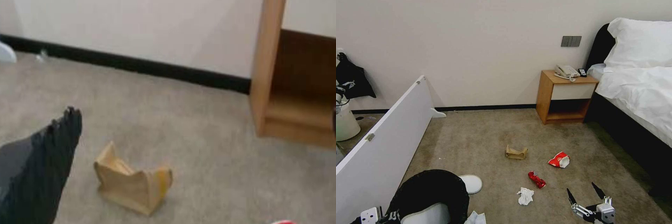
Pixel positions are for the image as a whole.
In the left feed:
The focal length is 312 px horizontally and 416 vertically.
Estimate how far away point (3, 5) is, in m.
1.372
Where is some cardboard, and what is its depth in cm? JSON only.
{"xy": [133, 184], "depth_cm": 67.5}
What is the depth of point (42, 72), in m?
1.262
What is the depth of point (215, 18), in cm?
127.8
